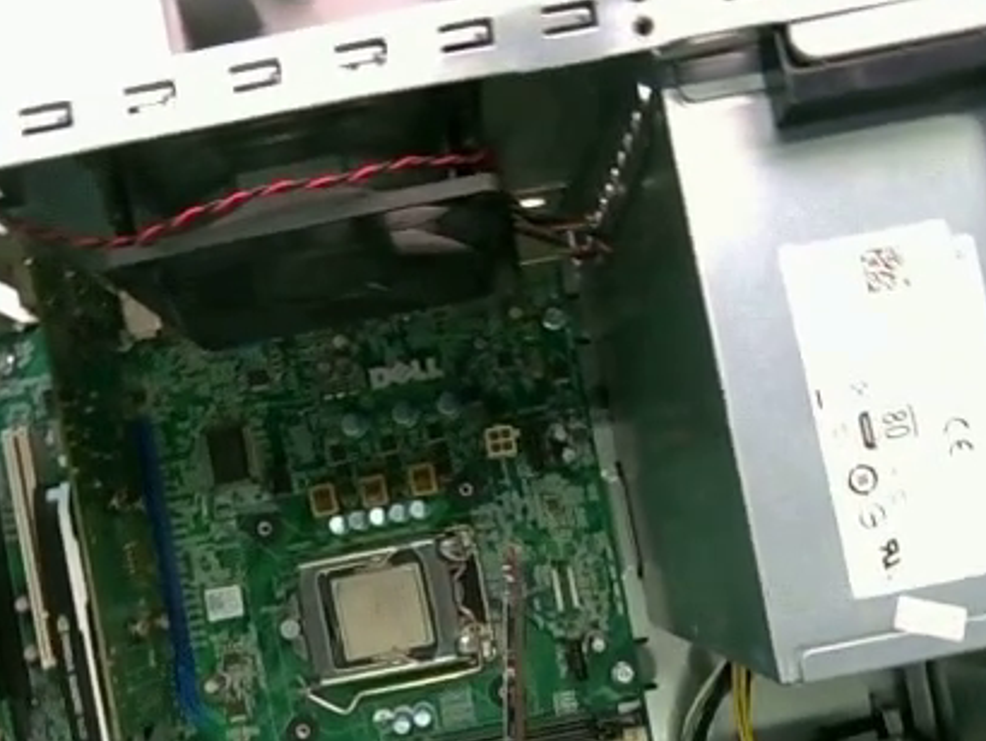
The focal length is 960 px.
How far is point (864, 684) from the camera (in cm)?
35.7
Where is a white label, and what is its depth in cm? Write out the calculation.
Location: (888, 306)
Opposite edges: (874, 235), (948, 581)
Span in pixels = √((948 - 874)² + (581 - 235)²) = 354 px
Physical span ≈ 7.8 cm
Depth = focal length · physical span / span in pixels = 960 · 7.8 / 354 = 21.2 cm
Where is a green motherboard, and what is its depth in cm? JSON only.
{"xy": [258, 571], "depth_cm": 34.9}
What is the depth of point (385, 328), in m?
0.353
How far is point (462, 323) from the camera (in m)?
0.352
